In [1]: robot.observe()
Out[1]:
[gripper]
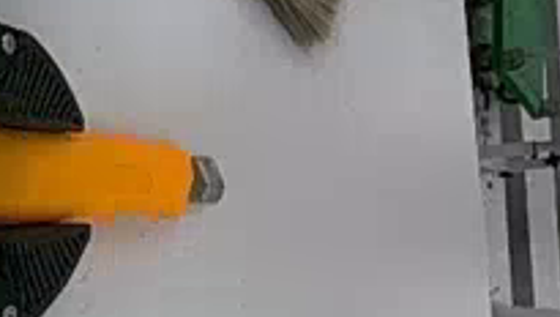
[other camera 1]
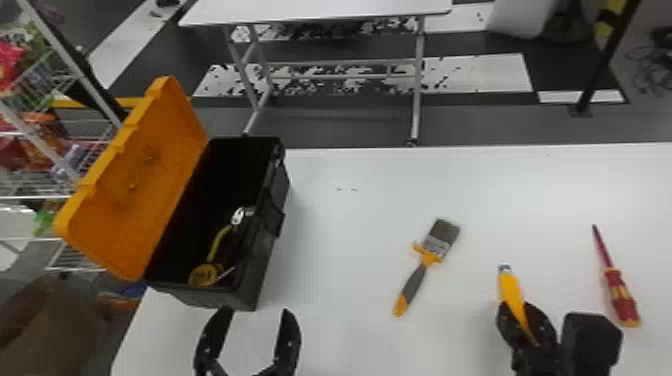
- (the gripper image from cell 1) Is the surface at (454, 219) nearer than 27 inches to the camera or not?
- yes
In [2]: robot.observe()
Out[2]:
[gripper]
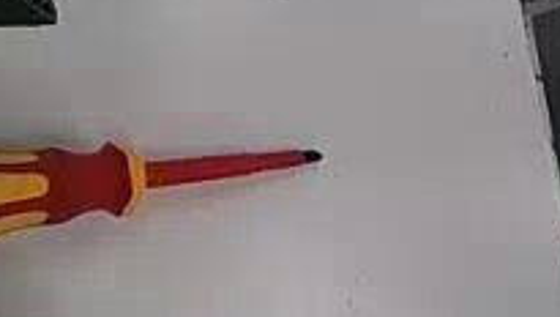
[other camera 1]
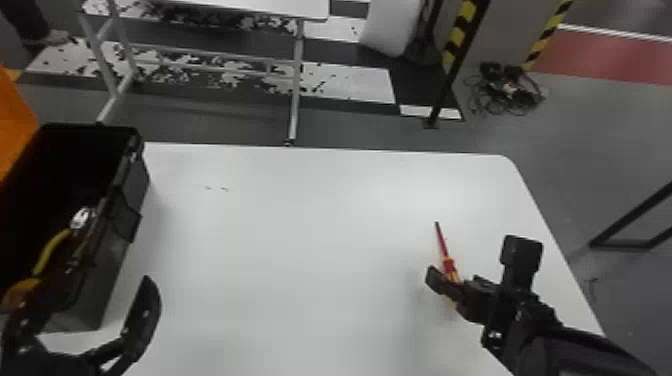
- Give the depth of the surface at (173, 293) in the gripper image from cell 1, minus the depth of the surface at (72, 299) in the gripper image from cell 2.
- 1.5 inches
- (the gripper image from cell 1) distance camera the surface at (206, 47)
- ~10.8 inches
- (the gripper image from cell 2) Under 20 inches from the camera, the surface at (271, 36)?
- yes
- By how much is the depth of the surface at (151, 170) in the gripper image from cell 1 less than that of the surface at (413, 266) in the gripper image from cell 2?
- 4.4 inches
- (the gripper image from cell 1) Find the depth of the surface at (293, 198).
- ~12.3 inches
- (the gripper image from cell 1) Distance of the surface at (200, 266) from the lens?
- ~10.0 inches
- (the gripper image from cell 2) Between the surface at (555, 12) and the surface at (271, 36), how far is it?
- ~86.7 inches
